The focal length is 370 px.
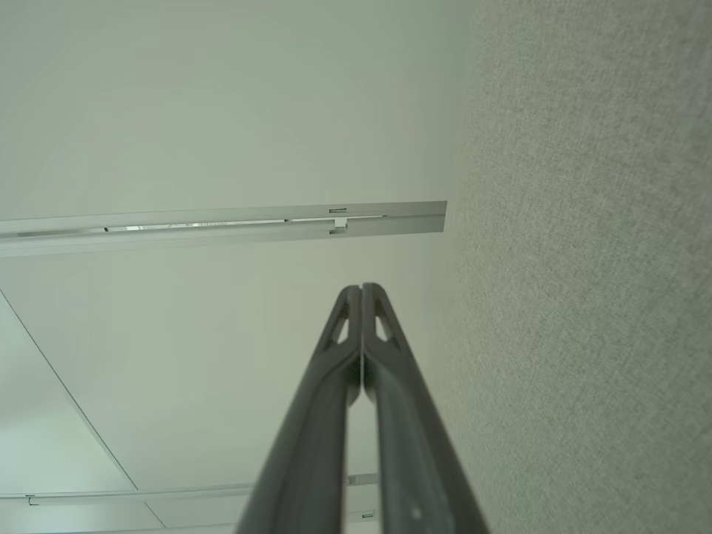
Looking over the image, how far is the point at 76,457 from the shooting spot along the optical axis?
45.67 inches

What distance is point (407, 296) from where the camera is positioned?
879 mm

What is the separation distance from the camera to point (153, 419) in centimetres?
107.7

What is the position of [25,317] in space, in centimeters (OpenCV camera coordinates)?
(-79.9, 12.3, 85.0)

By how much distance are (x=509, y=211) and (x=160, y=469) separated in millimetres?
1436

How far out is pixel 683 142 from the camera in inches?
5.08

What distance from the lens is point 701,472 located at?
127mm

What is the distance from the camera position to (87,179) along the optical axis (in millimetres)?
680

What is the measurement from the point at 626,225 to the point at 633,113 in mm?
47

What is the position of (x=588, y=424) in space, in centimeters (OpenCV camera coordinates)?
(11.8, 8.0, 18.5)

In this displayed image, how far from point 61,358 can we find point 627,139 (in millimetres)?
1210

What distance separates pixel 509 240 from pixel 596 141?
0.312 feet

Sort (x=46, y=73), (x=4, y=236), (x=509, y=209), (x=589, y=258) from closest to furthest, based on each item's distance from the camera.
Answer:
(x=589, y=258) → (x=509, y=209) → (x=46, y=73) → (x=4, y=236)

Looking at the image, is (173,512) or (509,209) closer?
(509,209)

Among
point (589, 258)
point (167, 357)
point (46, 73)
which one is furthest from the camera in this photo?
point (167, 357)

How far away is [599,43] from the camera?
16.5cm

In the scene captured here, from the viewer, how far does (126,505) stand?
1.32 m

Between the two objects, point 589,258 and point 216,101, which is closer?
point 589,258

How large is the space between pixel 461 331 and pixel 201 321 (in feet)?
2.34

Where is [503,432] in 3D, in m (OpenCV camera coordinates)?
(0.112, 0.126, 0.279)

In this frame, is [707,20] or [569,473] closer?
[707,20]

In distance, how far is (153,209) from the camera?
2.373 ft

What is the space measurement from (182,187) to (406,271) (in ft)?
1.65
